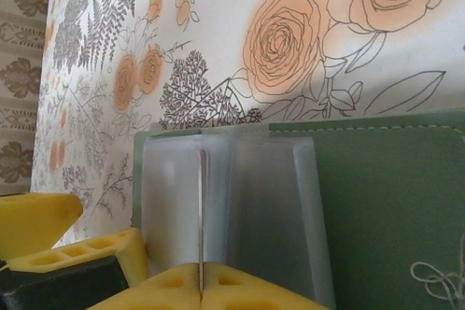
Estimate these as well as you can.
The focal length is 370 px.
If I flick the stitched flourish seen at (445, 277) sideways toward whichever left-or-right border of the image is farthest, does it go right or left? left
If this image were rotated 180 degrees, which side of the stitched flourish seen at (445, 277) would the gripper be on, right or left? right
